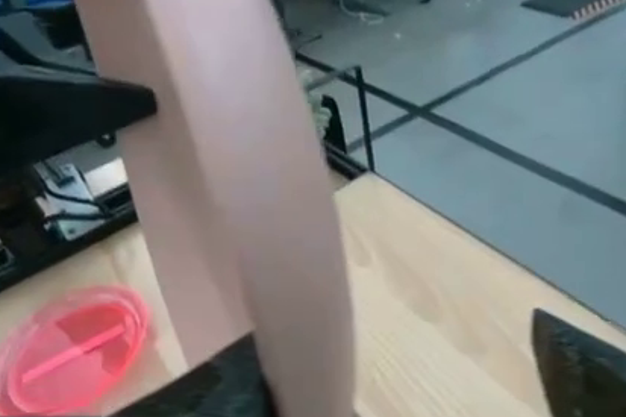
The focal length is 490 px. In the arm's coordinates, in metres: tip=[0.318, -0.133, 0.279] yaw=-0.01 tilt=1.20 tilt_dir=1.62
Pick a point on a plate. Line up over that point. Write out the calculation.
Plate: at (240, 185)
Where the gripper would land: below the image
Offset right in the image ~ -0.023 m
Offset up in the image ~ -0.009 m (measured in the arm's xy plane; from this camera angle, the point appears above the landing spot)
Image right, in the arm's axes = (cos(yaw), sin(yaw)) = (cos(-0.01), sin(-0.01)) = (1.000, -0.010)
Image up, in the arm's axes = (-sin(yaw), cos(yaw)) = (0.010, 1.000)
Move = offset right * image right + offset up * image up = -0.023 * (1.000, -0.010) + (-0.009) * (0.010, 1.000) = (-0.023, -0.009) m
Goal = tip + move = (0.318, -0.133) + (-0.023, -0.009) = (0.295, -0.142) m
Distance to move = sqrt((-0.023)**2 + (-0.009)**2) = 0.025 m
Already lined up (within 0.02 m)? 0.025 >= 0.02, so no
